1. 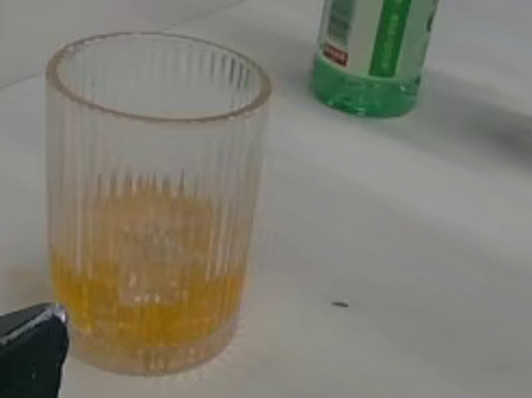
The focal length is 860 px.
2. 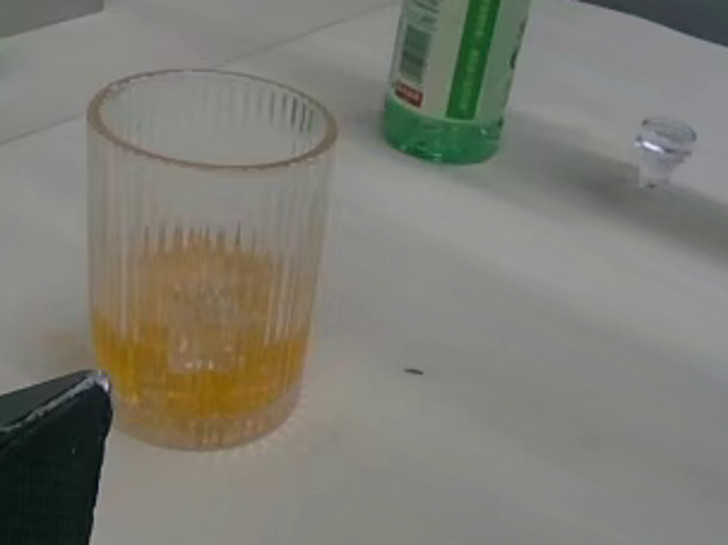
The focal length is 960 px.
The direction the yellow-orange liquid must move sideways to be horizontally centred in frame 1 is right.
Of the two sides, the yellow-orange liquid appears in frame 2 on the left.
